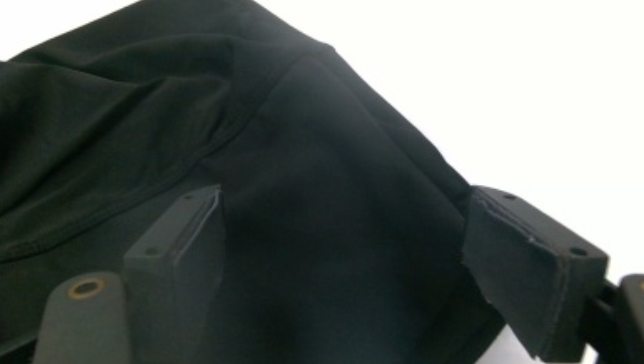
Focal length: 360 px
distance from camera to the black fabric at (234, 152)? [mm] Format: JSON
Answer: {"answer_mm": 160}
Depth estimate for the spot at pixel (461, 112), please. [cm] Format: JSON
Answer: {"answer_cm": 18.0}
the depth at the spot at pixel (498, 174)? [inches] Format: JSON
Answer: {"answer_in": 6.4}
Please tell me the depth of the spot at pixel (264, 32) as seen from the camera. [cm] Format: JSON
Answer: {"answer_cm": 19.3}
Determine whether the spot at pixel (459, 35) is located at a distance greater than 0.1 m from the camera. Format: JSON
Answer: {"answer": true}
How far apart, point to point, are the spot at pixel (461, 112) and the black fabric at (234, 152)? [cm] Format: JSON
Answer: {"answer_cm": 11.1}
